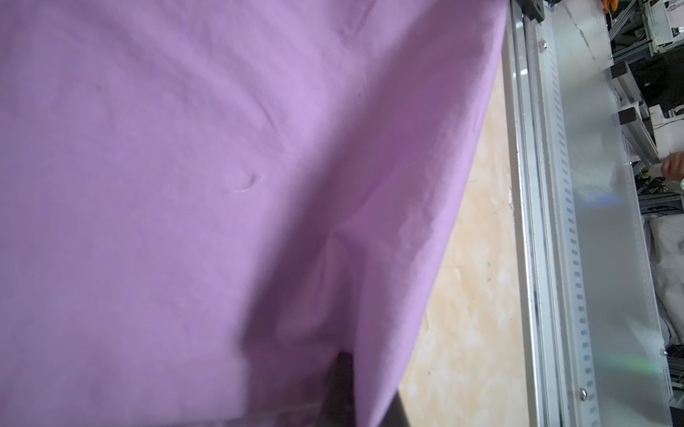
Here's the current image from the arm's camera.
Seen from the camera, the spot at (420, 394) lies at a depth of 13.1 cm.
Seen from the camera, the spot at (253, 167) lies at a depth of 8.6 cm.
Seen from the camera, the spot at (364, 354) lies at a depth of 7.3 cm.
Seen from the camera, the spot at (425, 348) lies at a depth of 13.8 cm.
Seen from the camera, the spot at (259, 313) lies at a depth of 8.4 cm.
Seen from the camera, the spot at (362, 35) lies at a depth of 12.0 cm.
